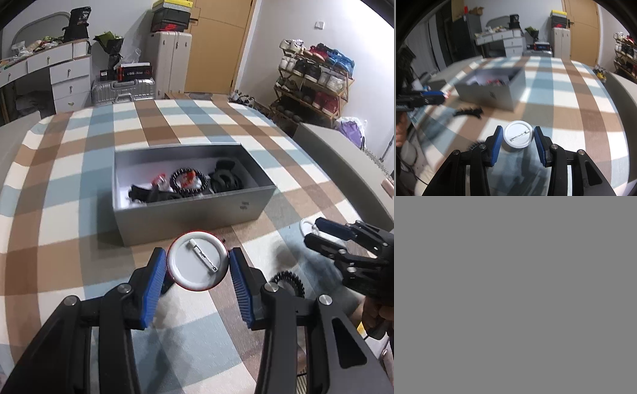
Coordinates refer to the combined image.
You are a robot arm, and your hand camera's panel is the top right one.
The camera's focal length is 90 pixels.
> Is the white badge at <518, 133> or the surface at <551, 31> the nearer one?
the white badge at <518, 133>
> Tell me if the surface at <554, 150> is farther away than the surface at <557, 80>.
no
> Identify whichever of the surface at <489, 161> and the surface at <503, 156> lies farther from the camera.
the surface at <503, 156>
> Work out how far the surface at <530, 152> is from the camera's viewpoint.
approximately 5.1 in
> I'd like the distance from the camera to the surface at <479, 104>.
approximately 8.8 in
